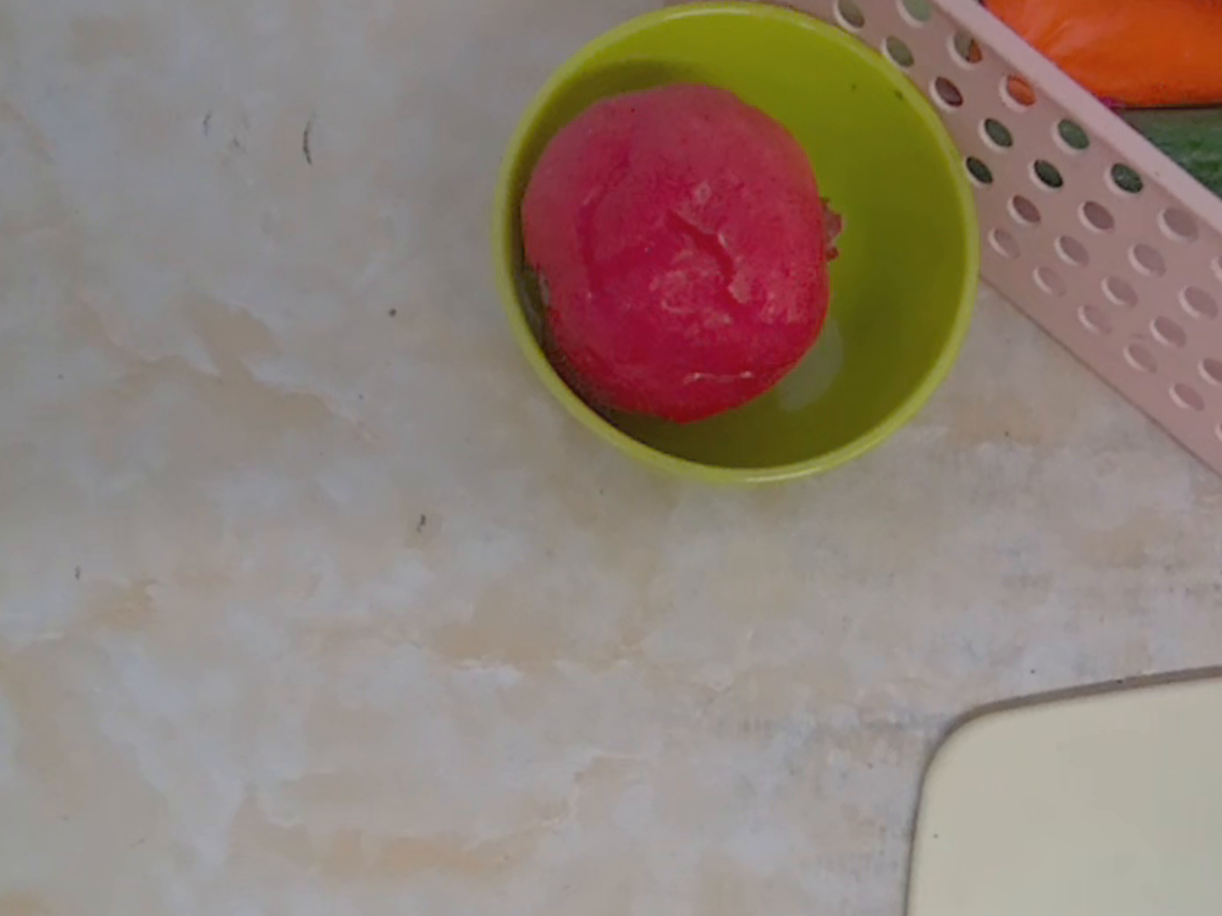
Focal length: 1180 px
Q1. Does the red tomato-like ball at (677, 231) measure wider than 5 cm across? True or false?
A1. True

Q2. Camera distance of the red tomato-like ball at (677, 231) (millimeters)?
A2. 246 mm

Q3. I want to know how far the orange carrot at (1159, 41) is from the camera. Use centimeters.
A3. 30 cm

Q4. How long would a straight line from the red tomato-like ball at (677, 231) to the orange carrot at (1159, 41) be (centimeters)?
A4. 15 cm

